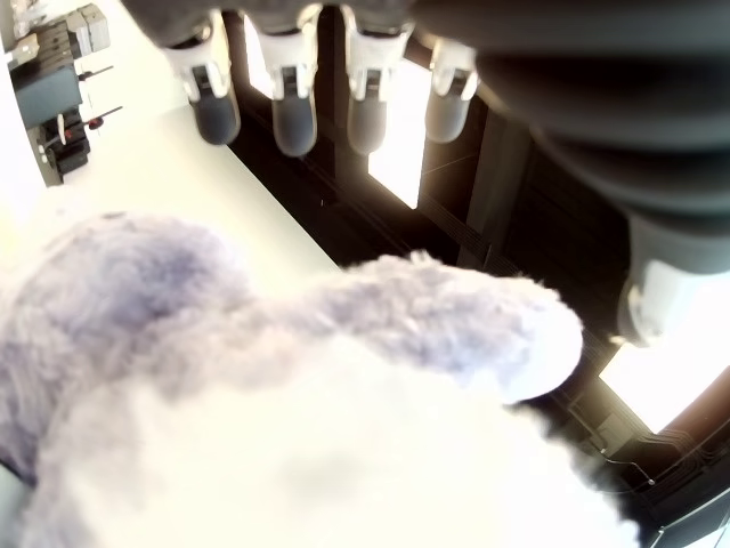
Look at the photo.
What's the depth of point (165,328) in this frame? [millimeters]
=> It's 85 mm away.
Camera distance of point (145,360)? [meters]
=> Close to 0.076 m.
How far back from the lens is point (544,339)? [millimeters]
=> Somewhere near 110 mm.
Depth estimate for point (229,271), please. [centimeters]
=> Somewhere near 12.1 cm.
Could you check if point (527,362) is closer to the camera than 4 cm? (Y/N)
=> N
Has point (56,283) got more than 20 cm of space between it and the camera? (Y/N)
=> N
